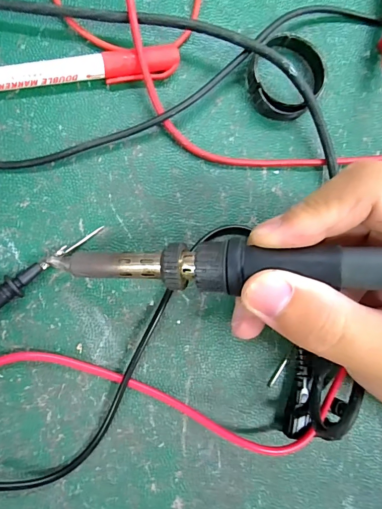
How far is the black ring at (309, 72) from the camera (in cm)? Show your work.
Opposite edges: (285, 34), (285, 121)
Actual size ≈ 4.8 cm
Apparent size = 121 − 34 = 87 px
Focal length ≈ 370 px
Depth = focal length × actual size ÷ apparent size = 370 × 4.8 ÷ 87 = 20.4 cm
